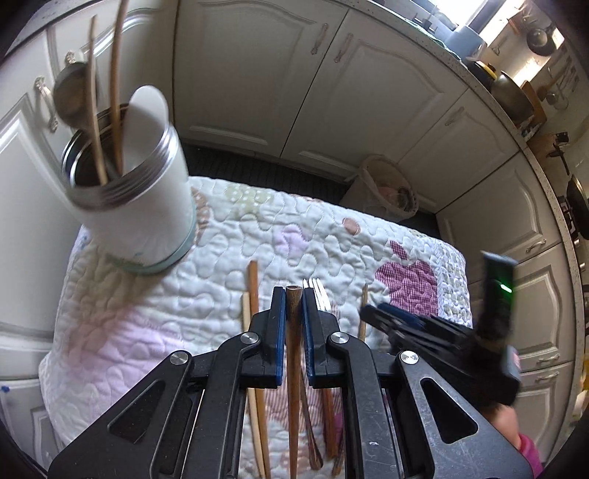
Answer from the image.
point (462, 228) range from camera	36.8 in
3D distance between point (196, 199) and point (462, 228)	47.9 in
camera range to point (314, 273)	9.6 in
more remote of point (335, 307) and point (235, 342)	point (335, 307)
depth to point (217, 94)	24.7 in
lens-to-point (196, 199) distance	9.3 in
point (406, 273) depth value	11.3 in
